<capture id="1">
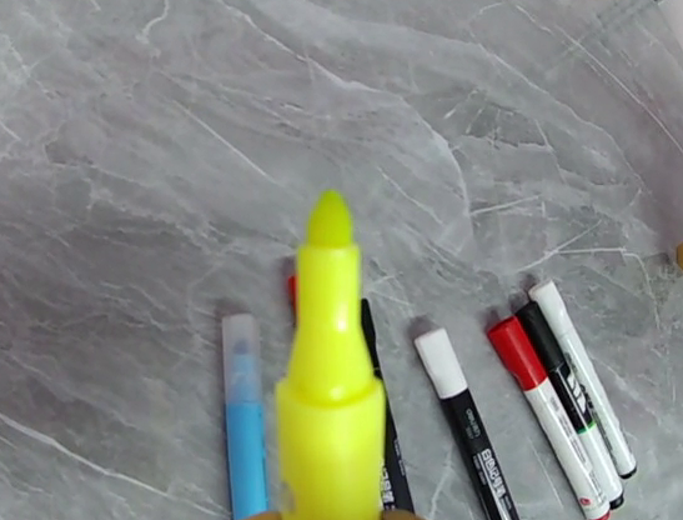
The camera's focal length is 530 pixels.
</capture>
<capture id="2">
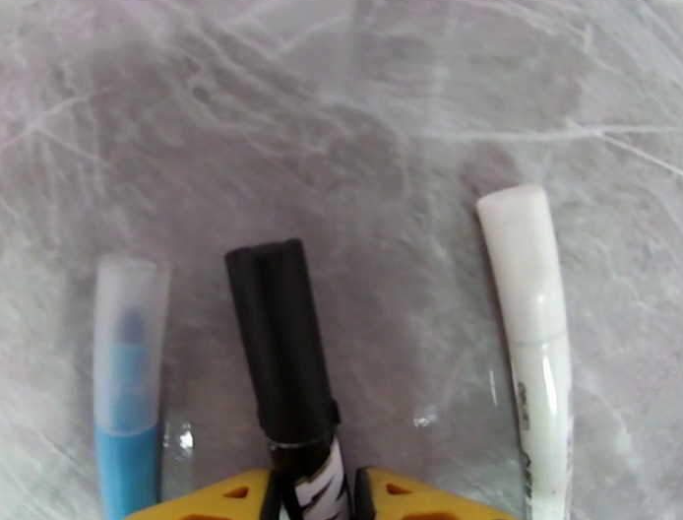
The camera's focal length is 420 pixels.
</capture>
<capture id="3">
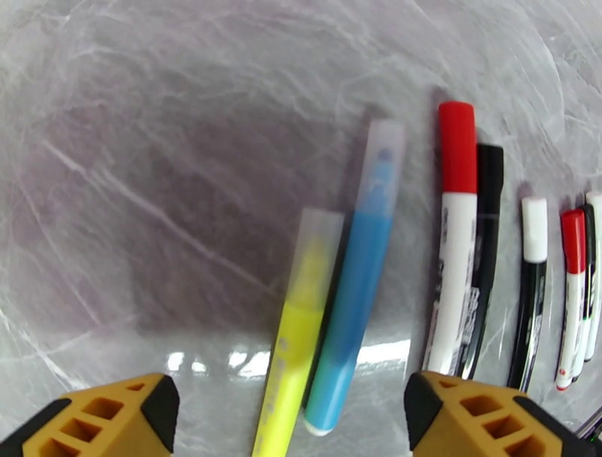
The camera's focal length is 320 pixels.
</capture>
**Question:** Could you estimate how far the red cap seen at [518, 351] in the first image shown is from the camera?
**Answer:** That's 25.8 cm.

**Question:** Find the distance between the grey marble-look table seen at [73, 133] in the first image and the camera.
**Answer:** I'd estimate 20.7 cm.

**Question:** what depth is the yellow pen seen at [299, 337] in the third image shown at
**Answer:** I'd say 11.3 cm.

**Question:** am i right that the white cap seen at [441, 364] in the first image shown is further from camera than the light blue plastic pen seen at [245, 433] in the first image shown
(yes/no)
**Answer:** Yes

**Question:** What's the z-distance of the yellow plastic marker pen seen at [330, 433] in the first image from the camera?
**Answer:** Roughly 6.3 cm.

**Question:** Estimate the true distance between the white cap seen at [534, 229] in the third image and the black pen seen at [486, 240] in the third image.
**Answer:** It's about 3.9 cm.

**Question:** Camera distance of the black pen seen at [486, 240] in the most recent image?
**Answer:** 11.6 cm or so.

